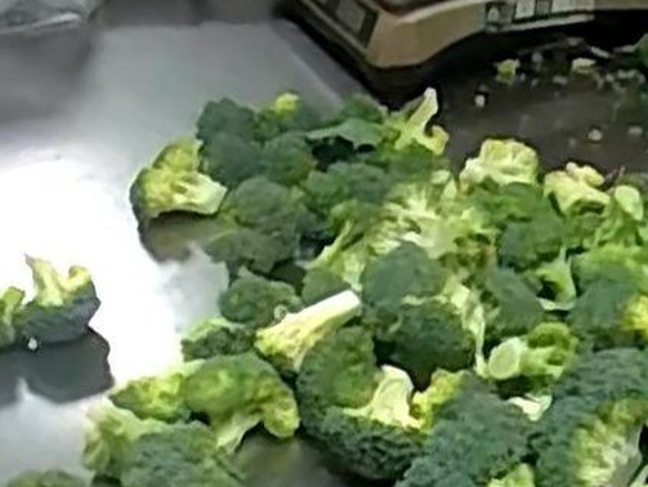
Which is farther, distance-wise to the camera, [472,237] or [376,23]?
[376,23]

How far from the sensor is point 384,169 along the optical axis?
2.588 feet

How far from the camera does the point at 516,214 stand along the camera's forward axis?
29.19 inches

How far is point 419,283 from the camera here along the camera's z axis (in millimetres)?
610

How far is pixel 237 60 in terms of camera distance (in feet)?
3.596

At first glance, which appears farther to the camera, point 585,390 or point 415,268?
point 415,268

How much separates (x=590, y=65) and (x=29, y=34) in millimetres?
611

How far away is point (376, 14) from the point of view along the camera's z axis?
0.987m

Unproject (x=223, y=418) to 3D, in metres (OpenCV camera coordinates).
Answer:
(-0.054, 0.094, 0.610)

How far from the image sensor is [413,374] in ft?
1.972

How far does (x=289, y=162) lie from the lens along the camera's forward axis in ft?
2.661

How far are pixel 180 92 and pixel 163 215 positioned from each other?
1.023 feet

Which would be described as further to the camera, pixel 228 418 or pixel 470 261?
pixel 470 261

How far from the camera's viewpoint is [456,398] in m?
0.580

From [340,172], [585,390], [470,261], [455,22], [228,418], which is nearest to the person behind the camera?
[585,390]

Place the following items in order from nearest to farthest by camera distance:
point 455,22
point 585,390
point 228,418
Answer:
point 585,390 → point 228,418 → point 455,22

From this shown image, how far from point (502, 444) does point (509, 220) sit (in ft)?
0.742

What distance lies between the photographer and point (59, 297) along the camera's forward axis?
69.0cm

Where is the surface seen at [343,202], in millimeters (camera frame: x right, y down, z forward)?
(13, -28, 748)

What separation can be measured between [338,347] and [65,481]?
0.154 meters

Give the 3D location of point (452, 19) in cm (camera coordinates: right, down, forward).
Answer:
(11.1, -19.5, 96.5)

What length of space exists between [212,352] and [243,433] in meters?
0.051

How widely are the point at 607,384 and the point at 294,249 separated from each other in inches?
11.35
